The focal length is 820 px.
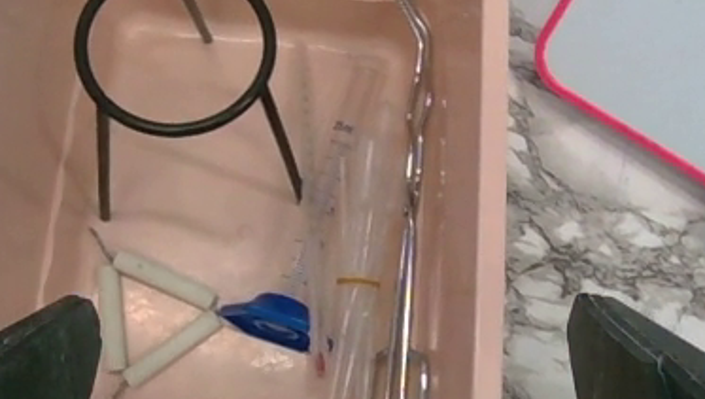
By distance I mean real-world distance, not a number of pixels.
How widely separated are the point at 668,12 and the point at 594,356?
347mm

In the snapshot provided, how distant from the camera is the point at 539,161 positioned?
1.562 feet

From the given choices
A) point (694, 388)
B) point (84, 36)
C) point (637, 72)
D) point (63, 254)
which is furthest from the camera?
point (637, 72)

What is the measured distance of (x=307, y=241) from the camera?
41.8cm

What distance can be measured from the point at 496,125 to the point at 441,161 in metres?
0.079

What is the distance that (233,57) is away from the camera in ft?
1.569

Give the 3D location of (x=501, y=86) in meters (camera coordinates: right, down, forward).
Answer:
(0.060, -0.045, 0.327)

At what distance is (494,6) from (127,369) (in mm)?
252

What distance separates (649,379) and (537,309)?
35.2 centimetres

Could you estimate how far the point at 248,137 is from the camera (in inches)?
18.28

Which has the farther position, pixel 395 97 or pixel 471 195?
pixel 395 97

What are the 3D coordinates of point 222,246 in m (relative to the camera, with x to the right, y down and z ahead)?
(-0.070, 0.026, 0.445)

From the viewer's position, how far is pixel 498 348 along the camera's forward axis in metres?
0.297

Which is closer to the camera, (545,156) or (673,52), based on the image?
(673,52)

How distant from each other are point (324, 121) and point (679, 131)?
0.651ft

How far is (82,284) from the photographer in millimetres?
429

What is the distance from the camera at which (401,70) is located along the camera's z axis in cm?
47.4

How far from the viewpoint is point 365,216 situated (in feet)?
1.387

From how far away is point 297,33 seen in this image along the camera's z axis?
0.477 meters

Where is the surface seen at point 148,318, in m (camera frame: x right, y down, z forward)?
(-0.106, 0.062, 0.429)

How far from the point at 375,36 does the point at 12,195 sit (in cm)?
21.9

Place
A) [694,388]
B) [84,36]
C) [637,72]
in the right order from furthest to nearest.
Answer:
[637,72]
[84,36]
[694,388]

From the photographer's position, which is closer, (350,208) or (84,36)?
(84,36)
